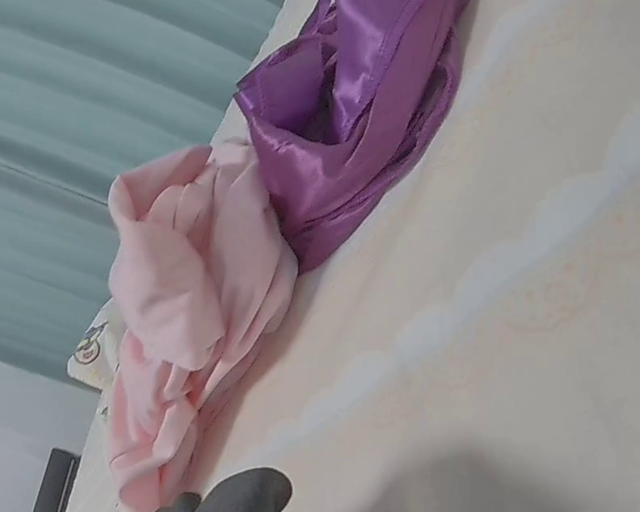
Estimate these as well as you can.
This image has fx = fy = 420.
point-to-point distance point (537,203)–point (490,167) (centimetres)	2.8
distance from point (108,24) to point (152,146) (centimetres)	48.2
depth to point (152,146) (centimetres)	155.2
